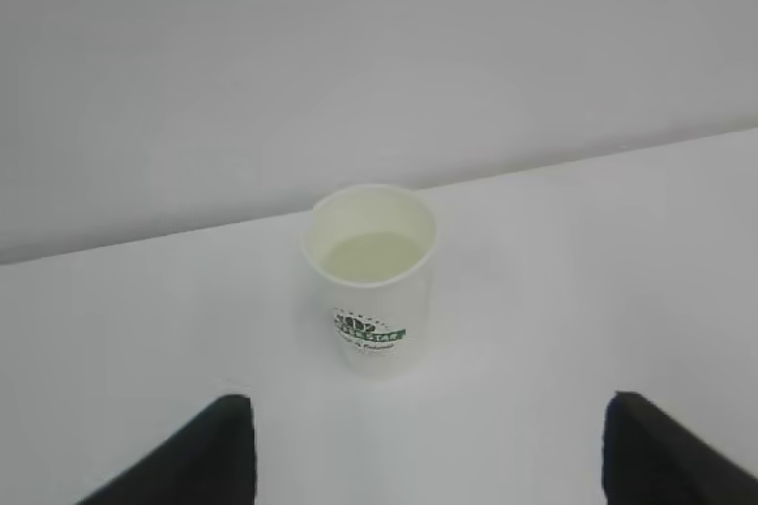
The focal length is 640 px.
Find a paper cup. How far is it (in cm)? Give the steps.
Position in the image: (369, 242)
Endpoints: (369, 185), (369, 375)
Size in pixels = 375 - 185 = 190 px
Actual size: about 12.7 cm
Depth = focal length * actual size / size in pixels = 640 * 12.7 / 190 = 42.8 cm
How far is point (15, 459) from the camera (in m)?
0.412
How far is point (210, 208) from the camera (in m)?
0.569
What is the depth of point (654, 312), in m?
0.471
